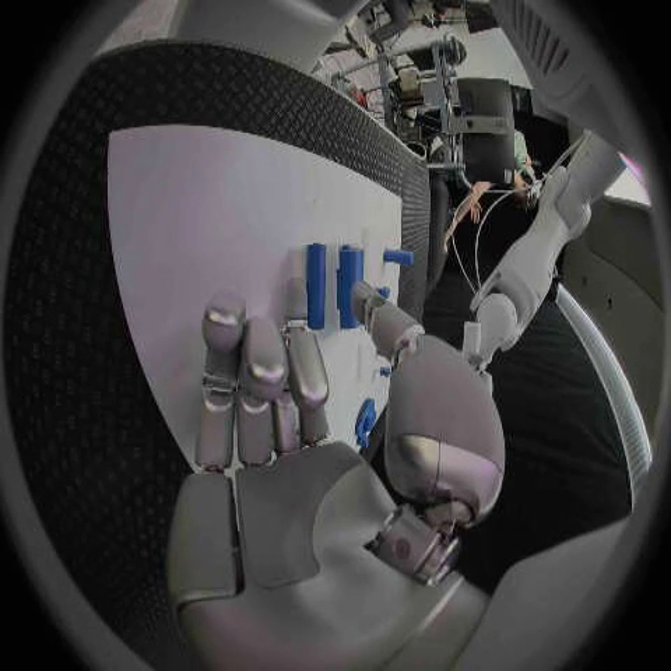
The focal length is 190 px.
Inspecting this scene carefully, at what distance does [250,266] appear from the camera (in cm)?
11.1

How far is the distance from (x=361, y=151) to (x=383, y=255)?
0.12 m

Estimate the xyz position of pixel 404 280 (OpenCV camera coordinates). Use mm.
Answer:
(158, -93, 377)

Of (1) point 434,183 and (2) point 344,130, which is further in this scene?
(1) point 434,183

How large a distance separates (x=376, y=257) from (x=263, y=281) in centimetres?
16.8

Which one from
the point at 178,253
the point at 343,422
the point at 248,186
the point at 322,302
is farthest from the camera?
the point at 343,422

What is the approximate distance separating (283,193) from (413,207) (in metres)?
0.36

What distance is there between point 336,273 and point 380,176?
0.523ft

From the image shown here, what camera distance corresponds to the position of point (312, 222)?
14.3 centimetres

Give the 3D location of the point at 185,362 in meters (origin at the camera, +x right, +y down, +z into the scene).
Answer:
(-0.084, 0.013, 0.088)

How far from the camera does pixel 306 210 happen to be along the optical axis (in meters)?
0.14

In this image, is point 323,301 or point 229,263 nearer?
point 229,263

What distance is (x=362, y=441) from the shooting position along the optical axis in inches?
12.39

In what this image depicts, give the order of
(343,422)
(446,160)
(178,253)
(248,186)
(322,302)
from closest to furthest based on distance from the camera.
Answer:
(178,253) < (248,186) < (322,302) < (343,422) < (446,160)

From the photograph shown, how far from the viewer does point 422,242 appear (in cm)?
48.3

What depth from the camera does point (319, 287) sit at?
0.14 m

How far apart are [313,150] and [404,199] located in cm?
25.6

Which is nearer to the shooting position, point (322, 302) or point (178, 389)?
point (178, 389)

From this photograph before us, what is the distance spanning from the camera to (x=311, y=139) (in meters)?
0.12

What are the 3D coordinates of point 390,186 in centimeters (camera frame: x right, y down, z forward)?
(9.6, -19.0, 25.8)

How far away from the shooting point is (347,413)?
26.4 centimetres

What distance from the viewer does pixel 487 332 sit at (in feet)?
0.91

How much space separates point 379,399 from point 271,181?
36.2cm
